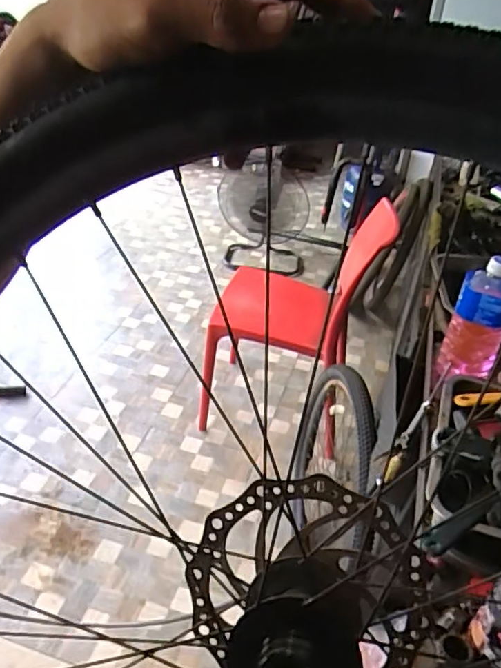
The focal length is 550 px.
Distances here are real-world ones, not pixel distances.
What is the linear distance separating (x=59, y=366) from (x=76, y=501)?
0.83 metres

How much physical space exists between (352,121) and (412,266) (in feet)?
7.26

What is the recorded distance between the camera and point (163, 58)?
263mm

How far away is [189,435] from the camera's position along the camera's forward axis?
1.96m

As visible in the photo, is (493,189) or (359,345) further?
(359,345)

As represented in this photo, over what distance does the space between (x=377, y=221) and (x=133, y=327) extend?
4.005ft

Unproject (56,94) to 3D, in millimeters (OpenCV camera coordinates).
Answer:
(-102, -126, 295)

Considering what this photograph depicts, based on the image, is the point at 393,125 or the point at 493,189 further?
the point at 493,189

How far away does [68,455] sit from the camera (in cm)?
182.6

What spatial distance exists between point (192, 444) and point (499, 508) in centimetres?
144.9

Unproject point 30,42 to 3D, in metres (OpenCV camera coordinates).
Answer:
(-0.115, -0.151, 0.291)

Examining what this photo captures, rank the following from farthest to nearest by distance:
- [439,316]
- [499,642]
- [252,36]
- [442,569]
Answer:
[439,316] → [442,569] → [499,642] → [252,36]

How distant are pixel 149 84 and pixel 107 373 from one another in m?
2.04

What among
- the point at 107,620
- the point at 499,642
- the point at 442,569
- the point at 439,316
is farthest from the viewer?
the point at 107,620

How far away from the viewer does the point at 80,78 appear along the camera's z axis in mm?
288

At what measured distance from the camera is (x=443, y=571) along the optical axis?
62.6 centimetres

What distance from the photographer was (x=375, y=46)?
0.27 metres

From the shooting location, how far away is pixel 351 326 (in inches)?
106.03

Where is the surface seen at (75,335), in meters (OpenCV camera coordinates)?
(-0.791, 0.010, 2.494)

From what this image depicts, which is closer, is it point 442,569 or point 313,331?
point 442,569

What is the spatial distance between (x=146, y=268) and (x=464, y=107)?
275.2 centimetres

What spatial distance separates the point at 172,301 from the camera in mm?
2726

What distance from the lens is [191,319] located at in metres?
2.49
